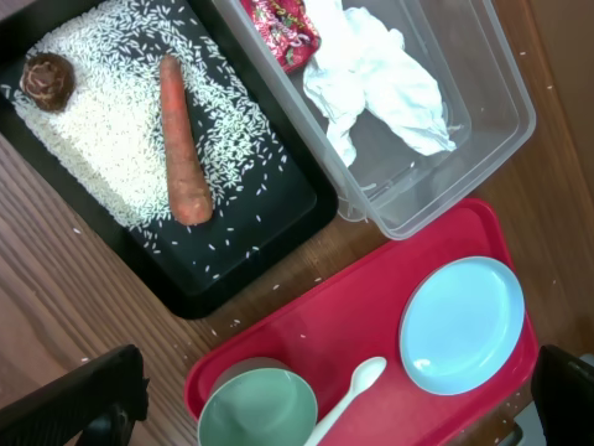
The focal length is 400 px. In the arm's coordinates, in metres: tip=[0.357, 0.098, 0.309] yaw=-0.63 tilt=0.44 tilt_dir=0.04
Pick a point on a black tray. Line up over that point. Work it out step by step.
Black tray: at (295, 208)
Spot straight below the gripper: (228, 200)
Error right in the picture ~ 0.066 m
Error up in the picture ~ -0.011 m
Picture right, in the arm's axes = (cos(yaw), sin(yaw)) = (cos(-0.63), sin(-0.63)) = (0.808, -0.589)
Picture up, in the arm's axes = (-sin(yaw), cos(yaw)) = (0.589, 0.808)
Move = error right * picture right + error up * picture up = 0.066 * (0.808, -0.589) + (-0.011) * (0.589, 0.808) = (0.047, -0.048) m
Target = tip + move = (0.357, 0.098) + (0.047, -0.048) = (0.404, 0.050) m
Distance to move = sqrt(0.047**2 + (-0.048)**2) = 0.067 m
Lined up to begin with (within 0.02 m)? 0.067 >= 0.02, so no
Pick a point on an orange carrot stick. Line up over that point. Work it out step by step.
Orange carrot stick: at (189, 205)
Spot straight below the gripper: (228, 200)
Error right in the picture ~ -0.034 m
Error up in the picture ~ 0.002 m
Picture right, in the arm's axes = (cos(yaw), sin(yaw)) = (cos(-0.63), sin(-0.63)) = (0.808, -0.589)
Picture up, in the arm's axes = (-sin(yaw), cos(yaw)) = (0.589, 0.808)
Move = error right * picture right + error up * picture up = -0.034 * (0.808, -0.589) + 0.002 * (0.589, 0.808) = (-0.026, 0.022) m
Target = tip + move = (0.357, 0.098) + (-0.026, 0.022) = (0.331, 0.120) m
Distance to move = sqrt((-0.026)**2 + 0.022**2) = 0.034 m
Lined up to begin with (within 0.02 m)? 0.034 >= 0.02, so no
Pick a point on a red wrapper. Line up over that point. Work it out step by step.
Red wrapper: at (295, 35)
Spot straight below the gripper: (228, 200)
Error right in the picture ~ 0.060 m
Error up in the picture ~ 0.148 m
Picture right, in the arm's axes = (cos(yaw), sin(yaw)) = (cos(-0.63), sin(-0.63)) = (0.808, -0.589)
Picture up, in the arm's axes = (-sin(yaw), cos(yaw)) = (0.589, 0.808)
Move = error right * picture right + error up * picture up = 0.060 * (0.808, -0.589) + 0.148 * (0.589, 0.808) = (0.136, 0.084) m
Target = tip + move = (0.357, 0.098) + (0.136, 0.084) = (0.493, 0.182) m
Distance to move = sqrt(0.136**2 + 0.084**2) = 0.160 m
Lined up to begin with (within 0.02 m)? 0.160 >= 0.02, so no
